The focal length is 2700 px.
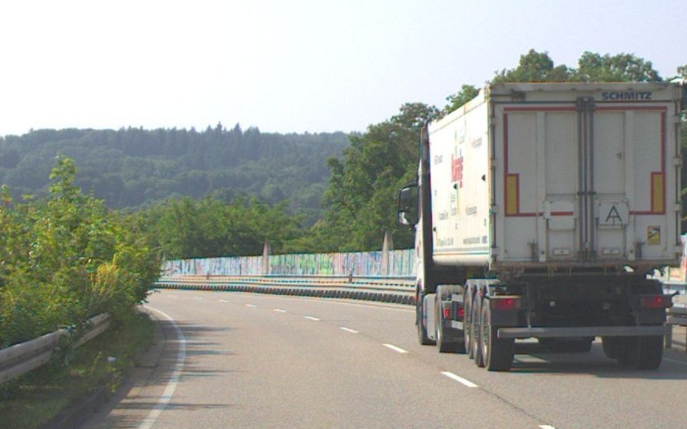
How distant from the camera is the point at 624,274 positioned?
1383 inches

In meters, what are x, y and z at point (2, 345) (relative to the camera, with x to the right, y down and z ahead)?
(-2.86, 1.09, 22.63)

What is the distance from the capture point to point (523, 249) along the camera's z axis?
113 ft

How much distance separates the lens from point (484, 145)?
39973mm

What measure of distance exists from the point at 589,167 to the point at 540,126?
254 centimetres

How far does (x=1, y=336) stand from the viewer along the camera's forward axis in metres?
22.8

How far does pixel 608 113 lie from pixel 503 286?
409 cm

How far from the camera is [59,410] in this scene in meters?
23.1

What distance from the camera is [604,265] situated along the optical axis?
3469cm

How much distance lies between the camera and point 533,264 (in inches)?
1370

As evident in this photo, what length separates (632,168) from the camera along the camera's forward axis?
3462 centimetres

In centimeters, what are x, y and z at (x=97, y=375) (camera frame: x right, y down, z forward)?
(-277, 180, 3027)

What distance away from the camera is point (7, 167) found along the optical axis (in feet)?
96.5

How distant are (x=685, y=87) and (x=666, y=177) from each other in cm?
117

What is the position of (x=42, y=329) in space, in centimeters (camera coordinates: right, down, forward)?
(-270, 102, 2424)
